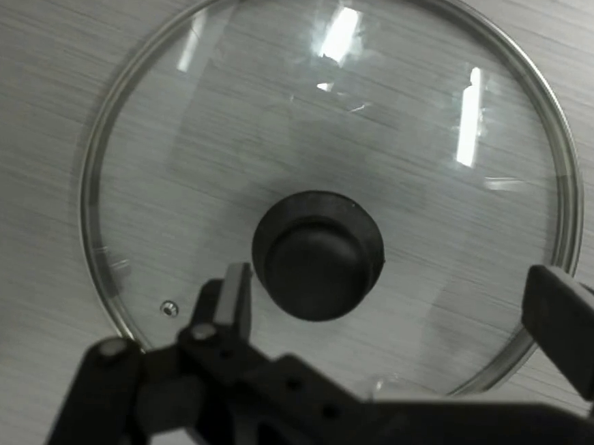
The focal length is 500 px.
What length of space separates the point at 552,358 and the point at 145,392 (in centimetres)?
11.4

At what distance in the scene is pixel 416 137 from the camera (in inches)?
9.65

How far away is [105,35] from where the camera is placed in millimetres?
242

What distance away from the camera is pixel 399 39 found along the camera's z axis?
23.2 centimetres

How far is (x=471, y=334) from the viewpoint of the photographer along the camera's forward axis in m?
0.274

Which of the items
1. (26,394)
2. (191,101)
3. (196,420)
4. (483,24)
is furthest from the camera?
(26,394)

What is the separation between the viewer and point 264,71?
241 mm

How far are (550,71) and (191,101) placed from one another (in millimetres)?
170

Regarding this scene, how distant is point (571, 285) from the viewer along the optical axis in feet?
0.461

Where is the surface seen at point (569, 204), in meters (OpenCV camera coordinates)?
(0.134, -0.009, 0.247)

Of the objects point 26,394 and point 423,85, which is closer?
point 423,85

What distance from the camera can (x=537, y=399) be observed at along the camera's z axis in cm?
28.5

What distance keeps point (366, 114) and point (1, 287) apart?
230mm

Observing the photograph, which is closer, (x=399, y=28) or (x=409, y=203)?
(x=399, y=28)

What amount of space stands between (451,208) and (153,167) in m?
0.155

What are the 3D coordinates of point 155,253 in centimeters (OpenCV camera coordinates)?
(-7.8, 1.7, 27.5)

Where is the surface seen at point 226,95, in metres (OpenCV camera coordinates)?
(-0.035, -0.062, 0.246)

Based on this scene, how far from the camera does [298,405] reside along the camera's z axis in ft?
0.285

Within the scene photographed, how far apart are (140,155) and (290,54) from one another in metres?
0.092

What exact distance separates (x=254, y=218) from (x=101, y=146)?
8.8 centimetres

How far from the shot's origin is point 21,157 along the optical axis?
264 mm

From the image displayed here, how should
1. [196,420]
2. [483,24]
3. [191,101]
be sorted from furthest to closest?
[191,101], [483,24], [196,420]

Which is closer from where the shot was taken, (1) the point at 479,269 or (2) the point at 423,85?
(2) the point at 423,85
